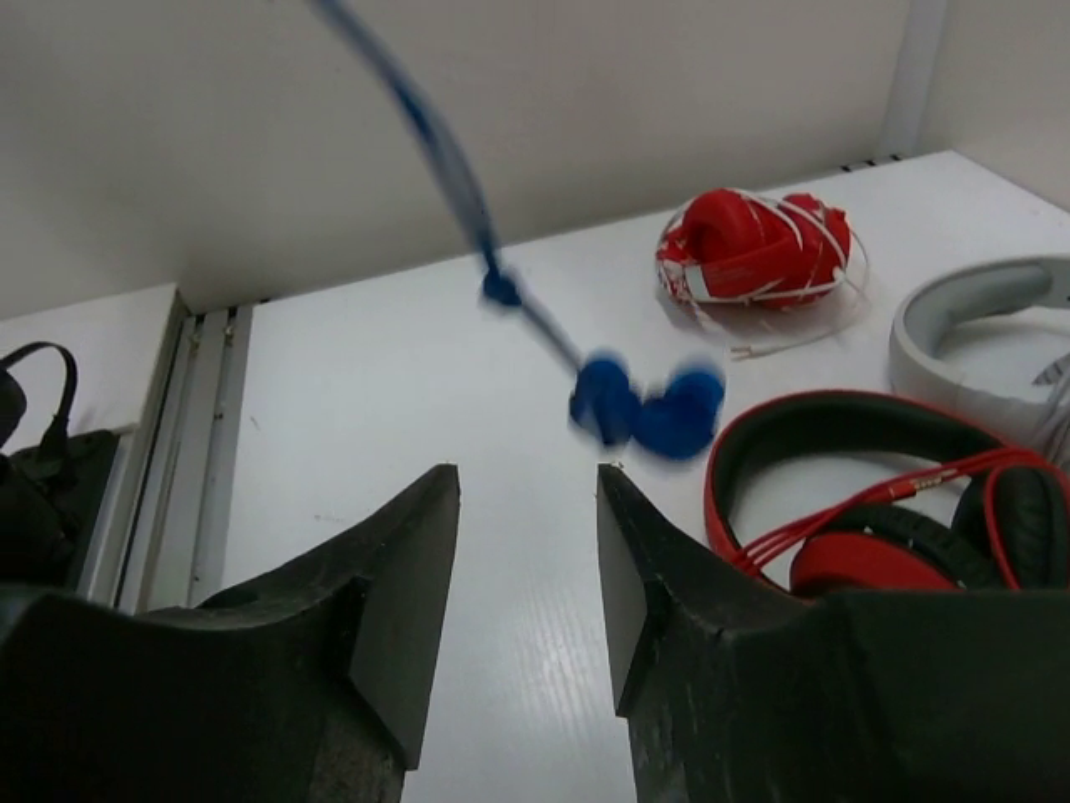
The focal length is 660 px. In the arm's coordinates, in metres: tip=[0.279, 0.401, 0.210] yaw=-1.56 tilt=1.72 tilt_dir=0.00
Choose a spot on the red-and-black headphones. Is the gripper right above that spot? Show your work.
Red-and-black headphones: pixel (1005, 539)
Where the gripper would land: (576, 782)
Error right in the picture ≈ 0.174 m
Error up in the picture ≈ 0.056 m
Picture right, in the arm's axes = (cos(yaw), sin(yaw)) = (cos(-1.56), sin(-1.56)) = (0.011, -1.000)
Picture up, in the arm's axes = (-sin(yaw), cos(yaw)) = (1.000, 0.011)
Move = error right × picture right + error up × picture up = 0.174 × (0.011, -1.000) + 0.056 × (1.000, 0.011) = (0.058, -0.173) m
New position = tip + move = (0.279, 0.401) + (0.058, -0.173) = (0.337, 0.228) m
Distance to move = √(0.058² + (-0.173)²) = 0.182 m
Lined up (within 0.02 m)? 0.182 ≥ 0.02, so no
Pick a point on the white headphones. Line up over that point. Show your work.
White headphones: pixel (1030, 417)
Where the gripper would land: (576, 782)
Error right in the picture ≈ 0.235 m
Error up in the picture ≈ 0.139 m
Picture right, in the arm's axes = (cos(yaw), sin(yaw)) = (cos(-1.56), sin(-1.56)) = (0.011, -1.000)
Picture up, in the arm's axes = (-sin(yaw), cos(yaw)) = (1.000, 0.011)
Move = error right × picture right + error up × picture up = 0.235 × (0.011, -1.000) + 0.139 × (1.000, 0.011) = (0.142, -0.233) m
New position = tip + move = (0.279, 0.401) + (0.142, -0.233) = (0.421, 0.168) m
Distance to move = √(0.142² + (-0.233)²) = 0.273 m
Lined up before the move (within 0.02 m)? 0.273 ≥ 0.02, so no
